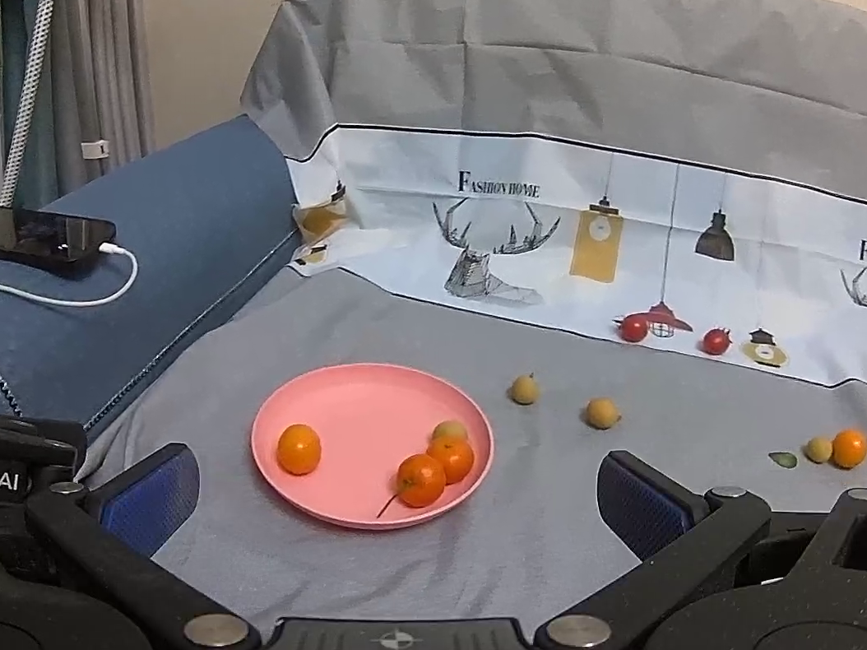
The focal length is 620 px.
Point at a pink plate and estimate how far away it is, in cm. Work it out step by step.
Pixel: (370, 415)
Edge pixels: (252, 446), (493, 446)
Size in pixels = 493 - 252 = 241 px
True size ≈ 19.9 cm
Depth = focal length * true size / size in pixels = 620 * 19.9 / 241 = 51.2 cm
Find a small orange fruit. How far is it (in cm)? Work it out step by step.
Pixel: (297, 445)
Edge pixels: (299, 424), (299, 475)
Size in pixels = 475 - 424 = 51 px
True size ≈ 4.1 cm
Depth = focal length * true size / size in pixels = 620 * 4.1 / 51 = 49.8 cm
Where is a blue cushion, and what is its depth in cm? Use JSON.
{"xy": [201, 211], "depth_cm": 64.0}
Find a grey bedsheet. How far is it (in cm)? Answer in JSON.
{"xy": [740, 415], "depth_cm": 55.9}
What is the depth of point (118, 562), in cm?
6.8
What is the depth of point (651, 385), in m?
0.61
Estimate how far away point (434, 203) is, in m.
0.88
